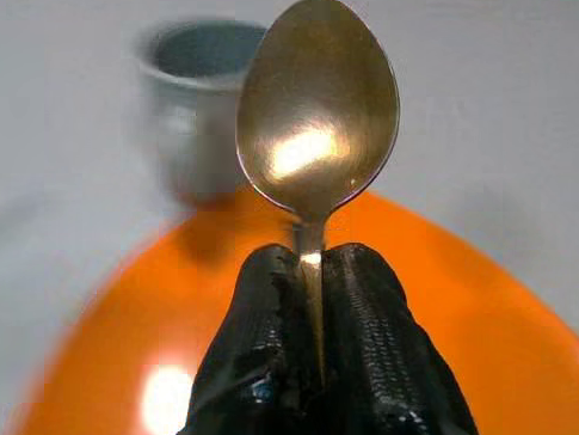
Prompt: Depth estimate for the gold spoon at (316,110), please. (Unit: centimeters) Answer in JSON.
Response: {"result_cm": 12.0}

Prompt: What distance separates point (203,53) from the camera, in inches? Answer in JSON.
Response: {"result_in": 10.8}

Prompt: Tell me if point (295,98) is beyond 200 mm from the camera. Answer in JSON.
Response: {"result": false}

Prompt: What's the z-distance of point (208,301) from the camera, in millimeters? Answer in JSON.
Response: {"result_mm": 233}

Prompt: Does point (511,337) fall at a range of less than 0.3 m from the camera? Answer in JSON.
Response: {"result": true}

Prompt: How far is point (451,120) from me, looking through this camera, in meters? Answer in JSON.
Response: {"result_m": 0.375}

